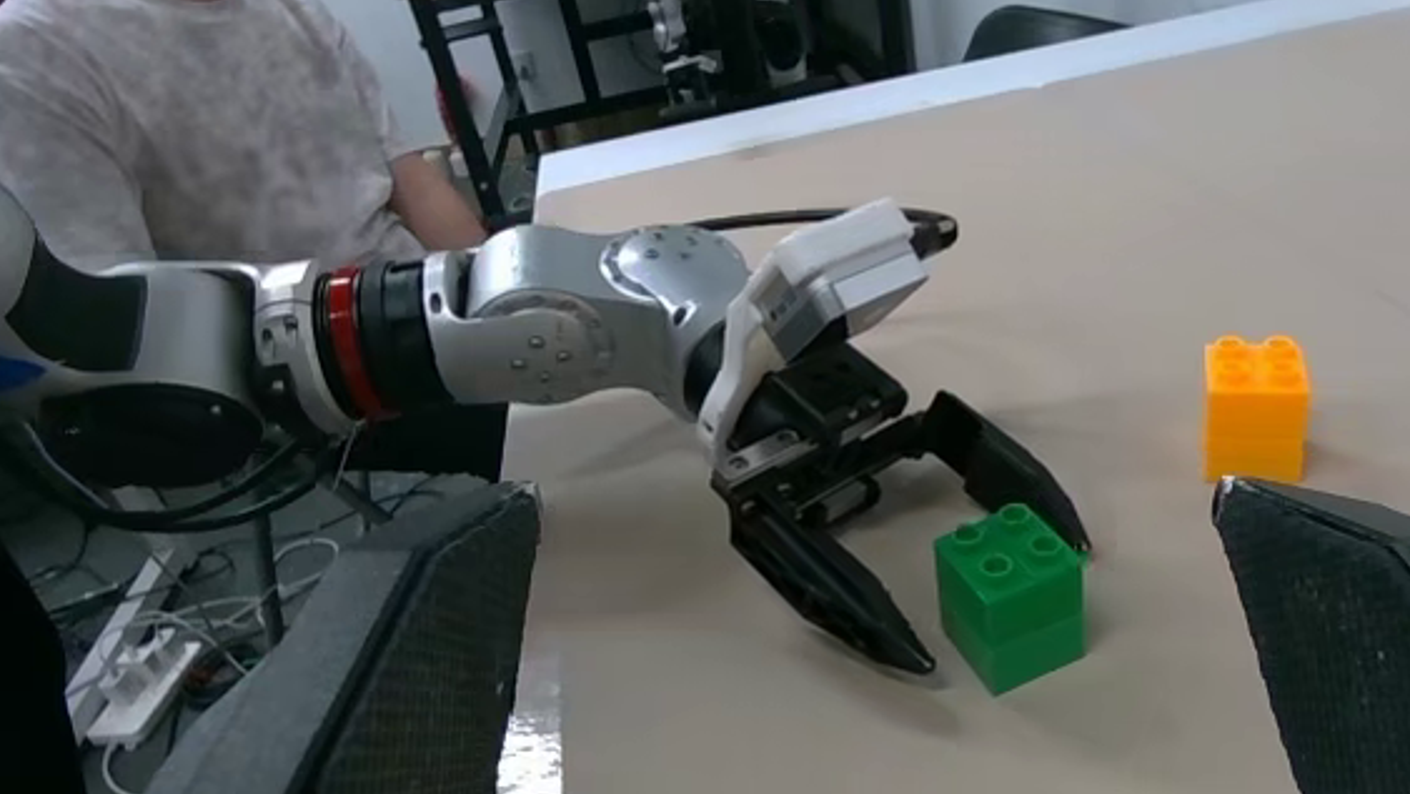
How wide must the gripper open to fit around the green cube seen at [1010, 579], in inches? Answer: 1.8
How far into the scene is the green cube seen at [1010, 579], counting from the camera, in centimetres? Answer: 26.9
